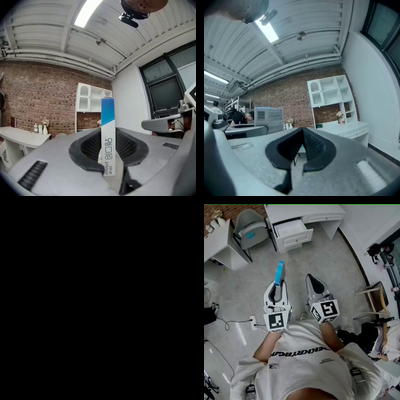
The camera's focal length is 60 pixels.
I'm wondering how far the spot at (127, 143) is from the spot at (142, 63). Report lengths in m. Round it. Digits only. 2.3
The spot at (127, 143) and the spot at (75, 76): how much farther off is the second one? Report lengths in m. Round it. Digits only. 1.6
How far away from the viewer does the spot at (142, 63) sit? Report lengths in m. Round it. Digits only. 1.4
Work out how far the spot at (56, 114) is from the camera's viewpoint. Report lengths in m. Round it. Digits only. 1.2
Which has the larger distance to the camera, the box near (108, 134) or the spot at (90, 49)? spot at (90, 49)
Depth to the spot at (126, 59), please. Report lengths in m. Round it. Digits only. 1.6
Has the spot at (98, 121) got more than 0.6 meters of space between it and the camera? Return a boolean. true
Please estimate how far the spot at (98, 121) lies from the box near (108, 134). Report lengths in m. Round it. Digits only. 1.5
